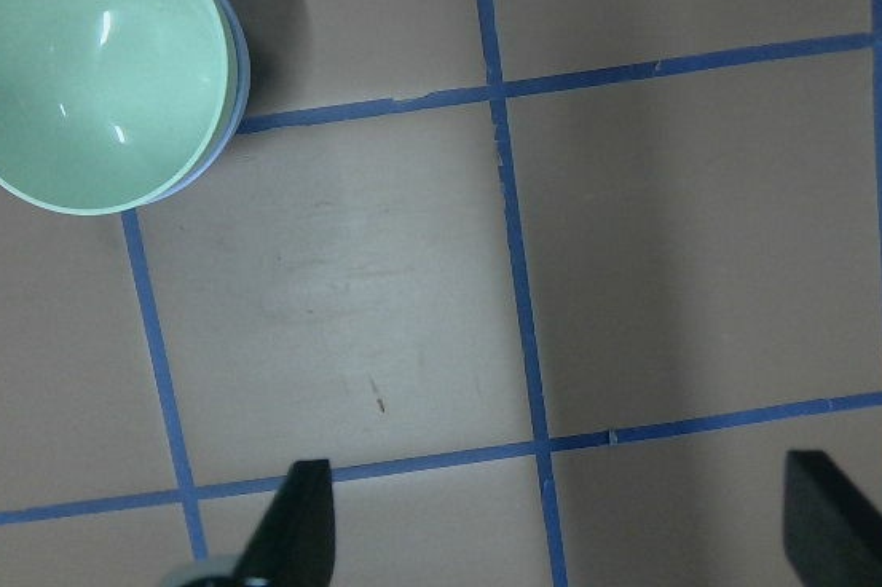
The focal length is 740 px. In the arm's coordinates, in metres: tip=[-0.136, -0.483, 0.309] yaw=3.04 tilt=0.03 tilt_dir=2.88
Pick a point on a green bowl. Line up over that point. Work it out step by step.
Green bowl: pixel (91, 63)
Where the gripper would land: (506, 239)
Gap right in the image ~ -0.244 m
Gap up in the image ~ 0.114 m
Image right, in the arm's axes = (cos(yaw), sin(yaw)) = (cos(3.04), sin(3.04)) = (-0.995, 0.101)
Image up, in the arm's axes = (-sin(yaw), cos(yaw)) = (-0.101, -0.995)
Move = gap right * image right + gap up * image up = -0.244 * (-0.995, 0.101) + 0.114 * (-0.101, -0.995) = (0.231, -0.138) m
Goal = tip + move = (-0.136, -0.483) + (0.231, -0.138) = (0.095, -0.621) m
Length of the move = sqrt(0.231**2 + (-0.138)**2) = 0.269 m
Lined up before the move (within 0.02 m)? 0.269 >= 0.02, so no
